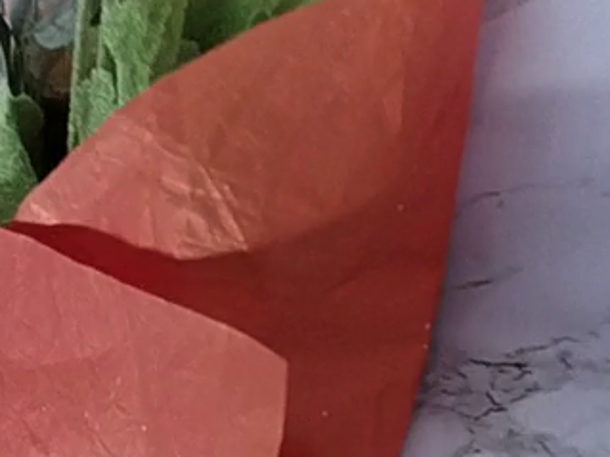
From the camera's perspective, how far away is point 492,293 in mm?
146

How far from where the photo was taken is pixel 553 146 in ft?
0.473

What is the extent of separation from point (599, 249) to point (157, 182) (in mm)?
93

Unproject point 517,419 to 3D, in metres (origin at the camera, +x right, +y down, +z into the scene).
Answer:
(0.046, 0.042, 0.136)

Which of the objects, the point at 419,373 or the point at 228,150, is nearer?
the point at 228,150

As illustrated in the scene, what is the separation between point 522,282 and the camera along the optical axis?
14.2 centimetres

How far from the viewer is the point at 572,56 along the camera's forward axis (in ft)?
0.477

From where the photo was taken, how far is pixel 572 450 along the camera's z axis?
127 millimetres

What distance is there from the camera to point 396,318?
0.463ft

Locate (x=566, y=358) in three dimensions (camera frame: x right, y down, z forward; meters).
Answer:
(0.056, 0.028, 0.132)

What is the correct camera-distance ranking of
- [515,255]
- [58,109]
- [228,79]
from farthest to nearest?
1. [58,109]
2. [515,255]
3. [228,79]

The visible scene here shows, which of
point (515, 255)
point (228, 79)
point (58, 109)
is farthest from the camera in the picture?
point (58, 109)

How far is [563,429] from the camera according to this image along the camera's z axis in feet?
0.424

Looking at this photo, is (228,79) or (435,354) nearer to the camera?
(228,79)

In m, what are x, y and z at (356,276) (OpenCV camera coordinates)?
(0.011, 0.010, 0.135)

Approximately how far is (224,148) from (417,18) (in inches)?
1.99

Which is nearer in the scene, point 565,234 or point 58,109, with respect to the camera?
point 565,234

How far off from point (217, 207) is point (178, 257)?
1.2cm

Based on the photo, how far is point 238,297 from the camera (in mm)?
125

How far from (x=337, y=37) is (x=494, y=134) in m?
0.050

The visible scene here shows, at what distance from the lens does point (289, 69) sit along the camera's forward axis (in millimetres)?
125

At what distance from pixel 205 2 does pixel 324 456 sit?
0.132 meters

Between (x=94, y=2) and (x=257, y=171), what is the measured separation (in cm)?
10.2
